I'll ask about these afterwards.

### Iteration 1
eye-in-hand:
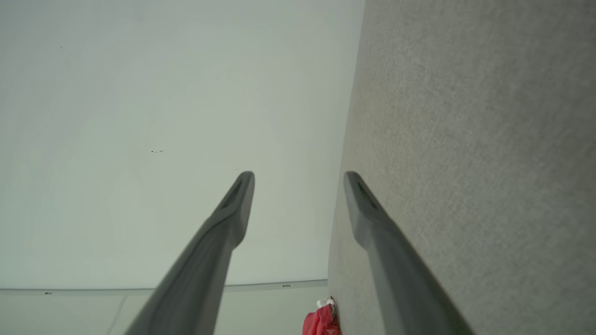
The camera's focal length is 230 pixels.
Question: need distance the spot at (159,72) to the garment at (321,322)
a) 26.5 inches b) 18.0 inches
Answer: a

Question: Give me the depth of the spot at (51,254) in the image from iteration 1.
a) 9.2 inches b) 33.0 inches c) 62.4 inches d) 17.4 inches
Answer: b


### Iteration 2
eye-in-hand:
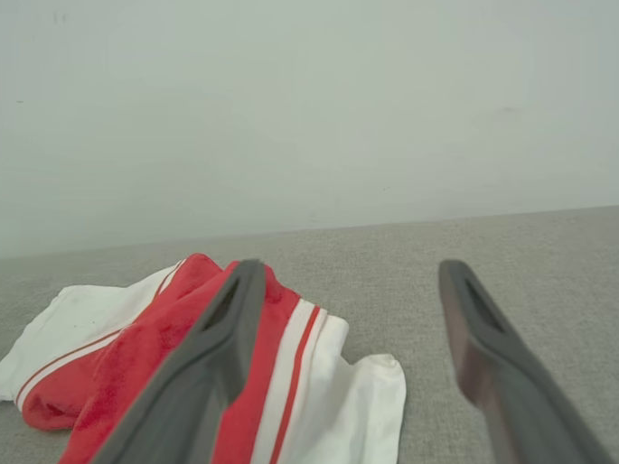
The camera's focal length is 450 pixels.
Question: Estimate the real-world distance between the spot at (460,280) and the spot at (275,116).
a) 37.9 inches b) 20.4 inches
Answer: b

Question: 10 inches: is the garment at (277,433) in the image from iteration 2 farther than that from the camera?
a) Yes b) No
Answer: b


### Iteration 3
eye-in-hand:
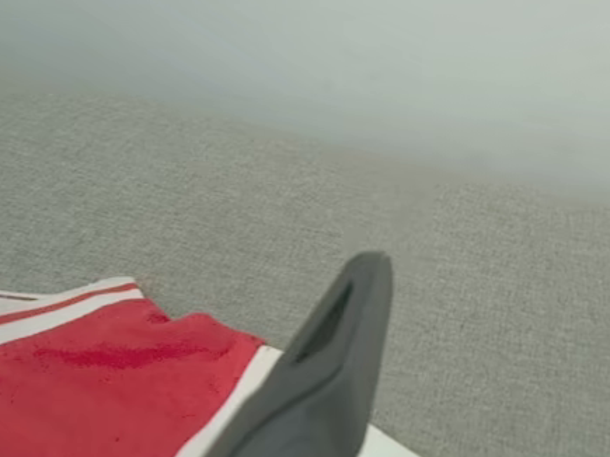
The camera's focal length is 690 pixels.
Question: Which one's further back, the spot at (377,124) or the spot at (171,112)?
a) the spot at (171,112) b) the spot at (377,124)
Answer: b

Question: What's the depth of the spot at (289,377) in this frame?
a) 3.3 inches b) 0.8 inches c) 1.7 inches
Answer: a

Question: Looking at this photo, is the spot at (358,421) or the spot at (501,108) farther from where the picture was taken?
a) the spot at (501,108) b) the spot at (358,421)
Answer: a

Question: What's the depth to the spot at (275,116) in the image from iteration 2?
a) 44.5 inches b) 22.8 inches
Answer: b

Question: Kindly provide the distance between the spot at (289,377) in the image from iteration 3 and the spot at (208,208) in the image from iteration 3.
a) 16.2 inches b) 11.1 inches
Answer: b

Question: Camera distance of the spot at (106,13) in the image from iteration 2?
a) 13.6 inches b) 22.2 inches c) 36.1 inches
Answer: b

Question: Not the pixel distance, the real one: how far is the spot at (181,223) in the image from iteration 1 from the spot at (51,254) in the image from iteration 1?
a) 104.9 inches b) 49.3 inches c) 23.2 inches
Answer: c

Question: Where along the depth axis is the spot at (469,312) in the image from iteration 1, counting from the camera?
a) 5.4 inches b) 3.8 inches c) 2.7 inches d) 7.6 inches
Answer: a

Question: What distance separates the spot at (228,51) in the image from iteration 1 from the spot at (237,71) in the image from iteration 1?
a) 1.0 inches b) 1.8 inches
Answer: b

